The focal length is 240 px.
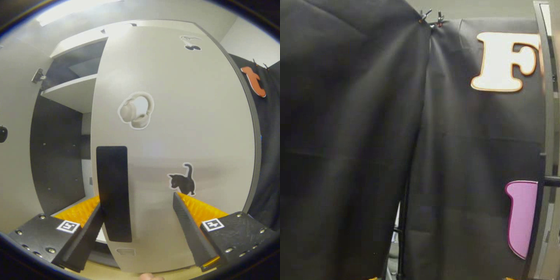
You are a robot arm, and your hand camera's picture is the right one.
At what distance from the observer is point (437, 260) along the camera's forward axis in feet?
2.21

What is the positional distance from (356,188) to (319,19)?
458 millimetres

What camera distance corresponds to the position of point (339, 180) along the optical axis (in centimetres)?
48.9

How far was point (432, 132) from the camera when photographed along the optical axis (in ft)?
2.48

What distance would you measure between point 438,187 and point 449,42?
2.007 feet

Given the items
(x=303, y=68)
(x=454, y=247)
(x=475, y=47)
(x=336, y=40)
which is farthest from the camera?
(x=475, y=47)

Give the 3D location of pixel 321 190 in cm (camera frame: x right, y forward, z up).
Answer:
(-20.8, 44.8, -11.0)

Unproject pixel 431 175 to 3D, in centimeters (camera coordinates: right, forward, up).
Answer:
(3.7, 72.3, -12.6)

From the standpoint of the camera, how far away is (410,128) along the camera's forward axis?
2.382 ft

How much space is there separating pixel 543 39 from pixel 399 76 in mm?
421

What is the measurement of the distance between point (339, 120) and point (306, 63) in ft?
0.53

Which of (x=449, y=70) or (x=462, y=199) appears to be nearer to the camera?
(x=462, y=199)

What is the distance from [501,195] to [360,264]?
1.525 ft

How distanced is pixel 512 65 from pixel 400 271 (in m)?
0.89

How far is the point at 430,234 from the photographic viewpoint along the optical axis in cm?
68.8

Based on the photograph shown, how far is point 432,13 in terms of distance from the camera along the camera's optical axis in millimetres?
921

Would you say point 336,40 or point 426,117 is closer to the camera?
point 336,40

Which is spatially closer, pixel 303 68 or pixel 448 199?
pixel 303 68

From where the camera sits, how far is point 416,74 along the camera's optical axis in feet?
2.52

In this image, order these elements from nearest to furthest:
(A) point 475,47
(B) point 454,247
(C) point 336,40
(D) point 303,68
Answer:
(D) point 303,68
(C) point 336,40
(B) point 454,247
(A) point 475,47

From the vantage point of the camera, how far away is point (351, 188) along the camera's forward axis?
1.699 ft

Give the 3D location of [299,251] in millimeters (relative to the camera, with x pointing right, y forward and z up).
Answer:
(-253, 381, -241)

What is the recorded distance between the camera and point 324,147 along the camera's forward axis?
46.4cm
